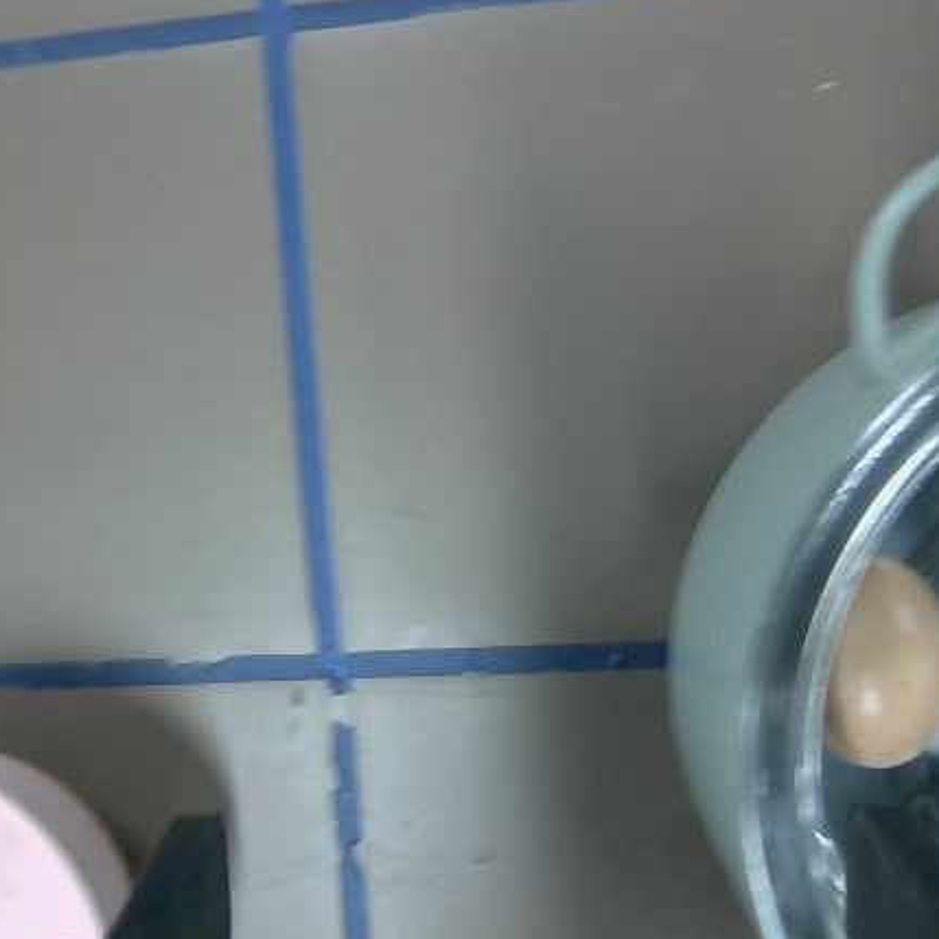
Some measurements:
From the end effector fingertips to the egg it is 0.18 metres.
